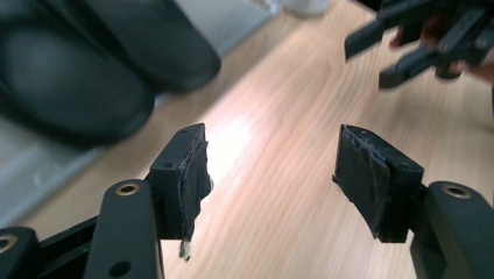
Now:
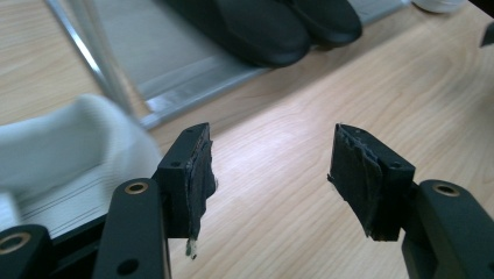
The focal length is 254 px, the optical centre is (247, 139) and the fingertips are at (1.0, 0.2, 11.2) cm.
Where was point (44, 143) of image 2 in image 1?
out of view
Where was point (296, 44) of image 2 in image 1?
[132, 106]
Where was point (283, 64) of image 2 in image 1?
[126, 135]
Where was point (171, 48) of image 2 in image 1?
out of view
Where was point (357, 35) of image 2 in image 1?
[216, 70]
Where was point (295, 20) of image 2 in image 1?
[130, 74]
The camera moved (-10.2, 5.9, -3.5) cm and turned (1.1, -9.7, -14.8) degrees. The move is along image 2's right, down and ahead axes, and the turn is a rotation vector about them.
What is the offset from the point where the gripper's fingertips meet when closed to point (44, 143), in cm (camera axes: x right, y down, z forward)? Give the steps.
In image 1: out of view, so can't triangulate
Depth by eye ≈ 15.3 cm
Right of the camera = (x - centre x) × depth / focal length = (44 - 247) × 15.3 / 254 = -12.2 cm
Down from the camera = (y - centre y) × depth / focal length = (143 - 139) × 15.3 / 254 = 0.2 cm
Offset = (right, down, depth) - fingertips = (-12.2, 0.2, 15.3) - (1.0, 0.2, 11.2) = (-13.2, 0.0, 4.1) cm
If I closed now, would that point be between the fingertips? no
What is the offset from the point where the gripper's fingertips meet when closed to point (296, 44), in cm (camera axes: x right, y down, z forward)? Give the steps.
In image 1: (132, 106)
Lens distortion: small
With the camera's turn undone = (132, 106) rotated by (-1.1, 9.7, 14.8) degrees = (191, 91)
Disparity in x = 191 - 296 = -105 px
Pixels from centre = 191 - 247 = -56 px
Depth = (focal length × move right - pixels from centre × move ahead) / disparity = (254 × (-10.2) - (-56) × (-3.5)) / (-105) = (-2590.8 - 196) / (-105) = -2786.8 / (-105) = 26.5 cm
Right of the camera = (x - centre x) × depth / focal length = (296 - 247) × 26.5 / 254 = 5.1 cm
Down from the camera = (y - centre y) × depth / focal length = (44 - 139) × 26.5 / 254 = -9.9 cm
Offset = (right, down, depth) - fingertips = (5.1, -9.9, 26.5) - (1.0, 0.2, 11.2) = (4.1, -10.1, 15.3) cm
If I closed now, would that point be between the fingertips? no
